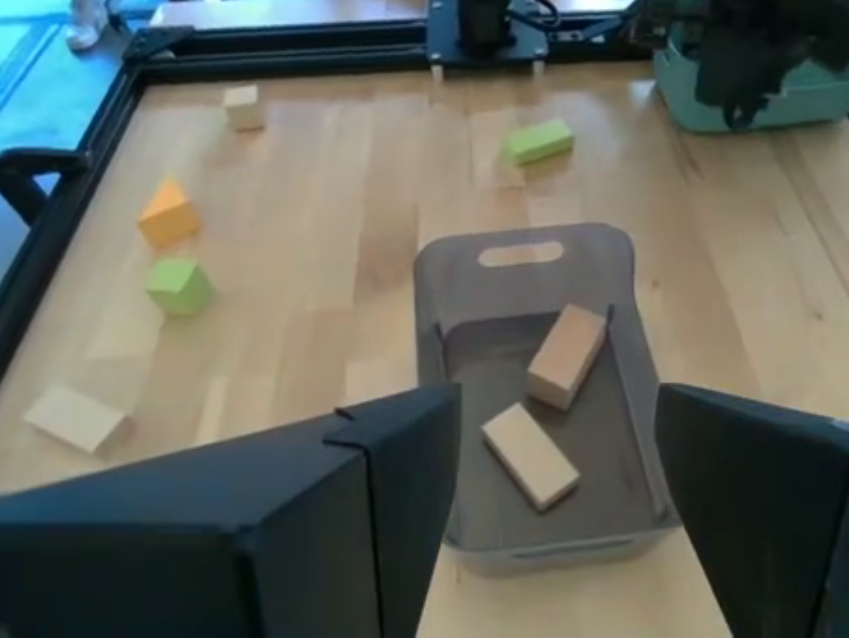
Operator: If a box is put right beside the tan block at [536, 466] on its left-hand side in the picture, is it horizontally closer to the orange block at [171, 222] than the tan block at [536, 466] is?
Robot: yes
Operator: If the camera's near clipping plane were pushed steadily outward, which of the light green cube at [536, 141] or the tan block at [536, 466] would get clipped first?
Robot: the tan block
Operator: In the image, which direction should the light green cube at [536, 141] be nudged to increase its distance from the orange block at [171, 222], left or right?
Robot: right
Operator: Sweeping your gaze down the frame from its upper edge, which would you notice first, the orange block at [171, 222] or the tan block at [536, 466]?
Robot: the orange block
